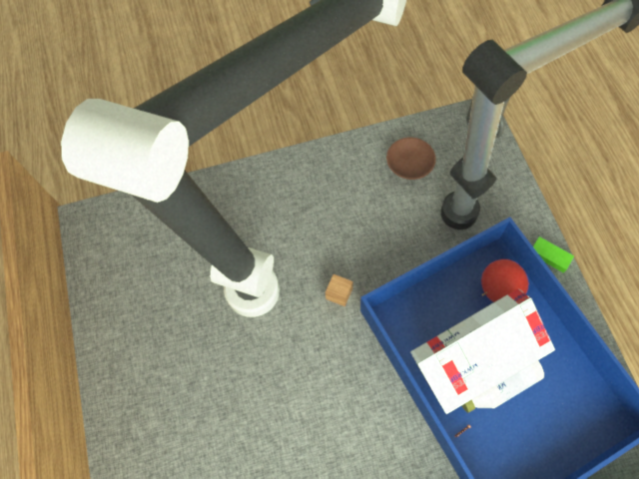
Compared with the box at <483, 350>, is the bowl at <410, 158> closer to the camera? Answer yes or no. Answer: No.
Would you say the block at <553, 254> lies more than 1800 mm from where the camera is? Answer yes or no. Answer: No.
At what distance from the camera does pixel <585, 380> appear (mm)? Answer: ~976 mm.
Find the distance between pixel <93, 461> and the camera. [mm] Answer: ~969 mm.
the camera and pixel <233, 362> more than 800 mm apart? Answer yes or no. Answer: Yes.
Find the difference in distance from the camera, pixel <252, 149> versus pixel <211, 436>. [mm] Answer: ~975 mm.
